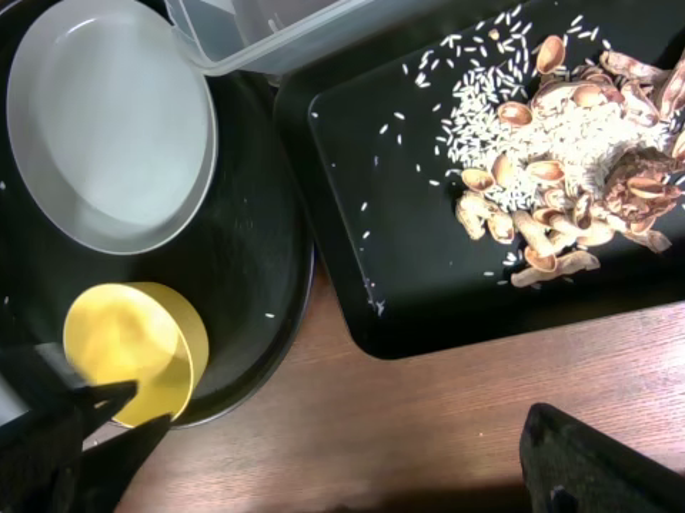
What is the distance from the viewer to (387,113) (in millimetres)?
300

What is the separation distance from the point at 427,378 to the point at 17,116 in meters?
0.378

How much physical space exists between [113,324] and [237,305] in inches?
4.46

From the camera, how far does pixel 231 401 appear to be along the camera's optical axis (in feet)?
1.196

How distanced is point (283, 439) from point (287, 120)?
25.8cm

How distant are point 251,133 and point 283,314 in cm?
13.6

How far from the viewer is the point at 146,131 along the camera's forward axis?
33.9 cm

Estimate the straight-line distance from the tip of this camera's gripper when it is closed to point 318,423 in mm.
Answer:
297

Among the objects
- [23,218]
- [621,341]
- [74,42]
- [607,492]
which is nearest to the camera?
[607,492]

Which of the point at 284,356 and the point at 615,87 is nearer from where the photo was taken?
the point at 615,87

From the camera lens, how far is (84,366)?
0.361m

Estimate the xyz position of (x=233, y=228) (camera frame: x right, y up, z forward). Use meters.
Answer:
(-0.083, 0.021, 0.345)

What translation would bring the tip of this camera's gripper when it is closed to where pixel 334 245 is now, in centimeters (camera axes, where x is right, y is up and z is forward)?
(0.3, 4.2, 22.0)

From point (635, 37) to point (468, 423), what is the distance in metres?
0.261

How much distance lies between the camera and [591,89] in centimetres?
26.6

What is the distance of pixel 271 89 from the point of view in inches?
12.17

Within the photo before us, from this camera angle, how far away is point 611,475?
0.072m

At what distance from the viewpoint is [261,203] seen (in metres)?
0.335

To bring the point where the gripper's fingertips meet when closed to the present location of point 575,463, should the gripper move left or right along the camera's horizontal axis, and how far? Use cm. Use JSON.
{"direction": "right", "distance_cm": 4.8}

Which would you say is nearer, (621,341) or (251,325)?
(621,341)

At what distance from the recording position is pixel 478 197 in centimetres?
29.7

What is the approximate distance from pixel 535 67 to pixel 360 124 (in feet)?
0.348

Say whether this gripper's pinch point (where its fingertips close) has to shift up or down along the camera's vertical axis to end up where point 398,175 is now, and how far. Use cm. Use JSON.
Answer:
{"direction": "up", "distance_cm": 8.7}

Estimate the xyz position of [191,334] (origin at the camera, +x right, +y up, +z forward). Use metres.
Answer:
(-0.113, -0.058, 0.339)

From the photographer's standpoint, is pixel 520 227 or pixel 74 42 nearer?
pixel 520 227

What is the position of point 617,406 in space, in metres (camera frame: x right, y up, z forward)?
(0.178, -0.098, 0.317)

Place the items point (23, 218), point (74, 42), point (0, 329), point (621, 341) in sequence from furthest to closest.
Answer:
point (0, 329), point (23, 218), point (74, 42), point (621, 341)
